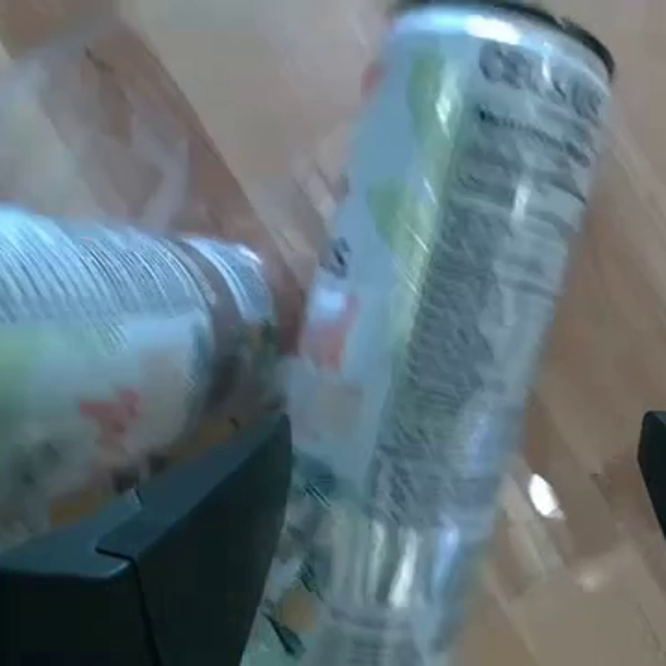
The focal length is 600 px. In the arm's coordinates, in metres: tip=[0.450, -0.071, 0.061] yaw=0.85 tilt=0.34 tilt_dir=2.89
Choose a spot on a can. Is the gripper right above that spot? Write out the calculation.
Can: pixel (32, 341)
Going straight down, the gripper lands at: (476, 430)
Offset right in the image ≈ -0.069 m
Offset up in the image ≈ 0.018 m
Image right, in the arm's axes = (cos(yaw), sin(yaw)) = (cos(0.85), sin(0.85)) = (0.660, 0.751)
Image up, in the arm's axes = (-sin(yaw), cos(yaw)) = (-0.751, 0.660)
Move = offset right · image right + offset up · image up = -0.069 · (0.660, 0.751) + 0.018 · (-0.751, 0.660) = (-0.059, -0.040) m
Goal = tip + move = (0.450, -0.071) + (-0.059, -0.040) = (0.391, -0.111) m
Length of the move = √((-0.059)² + (-0.040)²) = 0.071 m
Lined up (within 0.02 m)? 0.071 ≥ 0.02, so no
